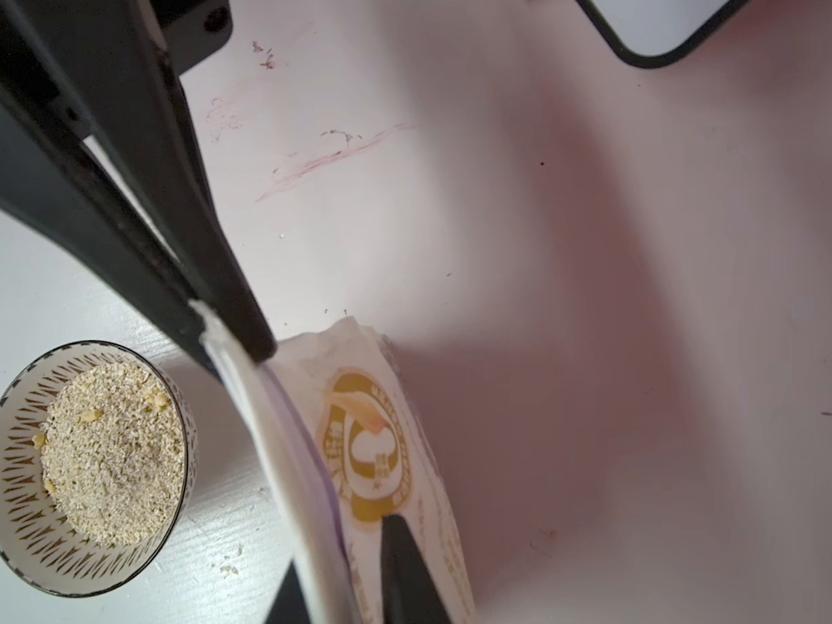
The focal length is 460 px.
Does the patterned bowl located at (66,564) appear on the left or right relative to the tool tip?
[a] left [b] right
[a] left
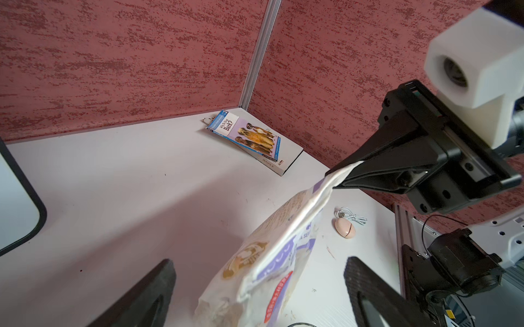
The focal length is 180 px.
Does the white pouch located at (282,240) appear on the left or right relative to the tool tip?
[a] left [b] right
[b] right
